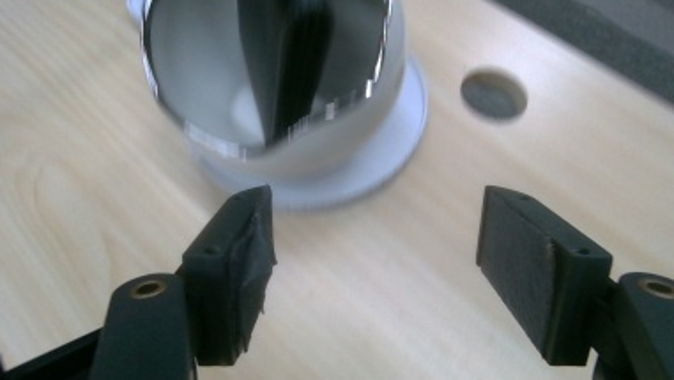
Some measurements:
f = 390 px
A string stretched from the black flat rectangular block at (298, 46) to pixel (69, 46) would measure 249 mm.
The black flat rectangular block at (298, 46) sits 138 mm from the camera.
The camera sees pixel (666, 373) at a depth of 50 mm.
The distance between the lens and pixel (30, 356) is 196 mm.
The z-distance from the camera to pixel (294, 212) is 229 mm.
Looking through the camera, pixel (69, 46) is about 290 mm away.
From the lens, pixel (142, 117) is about 260 mm away.
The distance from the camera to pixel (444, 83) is 270 mm.
